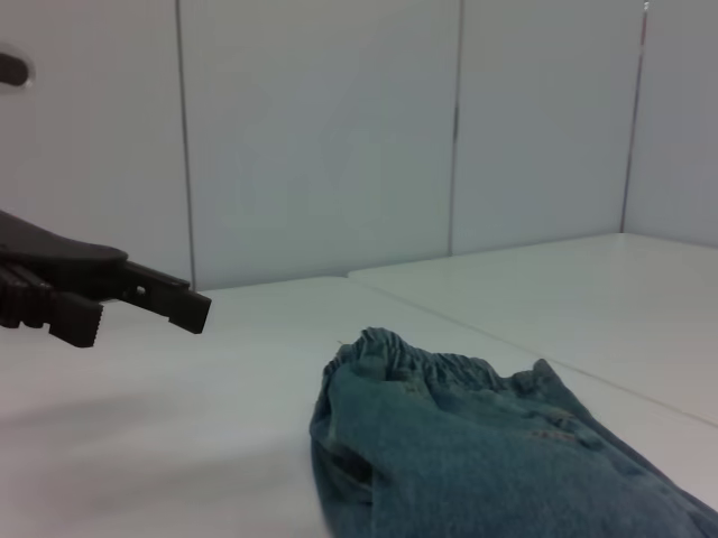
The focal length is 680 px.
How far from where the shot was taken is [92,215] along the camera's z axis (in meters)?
0.760

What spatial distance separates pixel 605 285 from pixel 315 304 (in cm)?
37.3

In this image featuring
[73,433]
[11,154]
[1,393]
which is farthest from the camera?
[11,154]

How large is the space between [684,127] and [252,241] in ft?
2.317

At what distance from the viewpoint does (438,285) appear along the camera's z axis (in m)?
0.861

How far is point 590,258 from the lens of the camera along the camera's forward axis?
1020 mm

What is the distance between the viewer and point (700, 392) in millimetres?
539

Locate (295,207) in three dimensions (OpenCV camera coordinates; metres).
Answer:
(-0.091, -0.081, 0.876)

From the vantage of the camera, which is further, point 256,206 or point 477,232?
point 477,232

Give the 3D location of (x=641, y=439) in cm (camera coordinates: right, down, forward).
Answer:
(18.5, 11.4, 46.2)

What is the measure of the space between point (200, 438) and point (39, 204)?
0.406 meters

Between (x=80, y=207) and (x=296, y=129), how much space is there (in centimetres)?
27.0

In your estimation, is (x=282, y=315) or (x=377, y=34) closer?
(x=282, y=315)

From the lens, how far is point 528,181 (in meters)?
1.061

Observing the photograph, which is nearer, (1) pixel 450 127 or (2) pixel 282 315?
(2) pixel 282 315

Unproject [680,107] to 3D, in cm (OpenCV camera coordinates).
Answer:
(49.4, -25.8, 108.0)

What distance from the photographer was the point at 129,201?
0.775m

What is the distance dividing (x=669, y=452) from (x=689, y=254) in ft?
2.225

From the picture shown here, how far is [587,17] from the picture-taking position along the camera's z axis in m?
1.038

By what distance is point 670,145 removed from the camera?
110.2 cm

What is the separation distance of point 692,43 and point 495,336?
67.9 centimetres

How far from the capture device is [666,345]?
64.7 cm

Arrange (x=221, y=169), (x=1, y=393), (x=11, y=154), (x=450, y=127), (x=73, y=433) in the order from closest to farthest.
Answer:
(x=73, y=433)
(x=1, y=393)
(x=11, y=154)
(x=221, y=169)
(x=450, y=127)
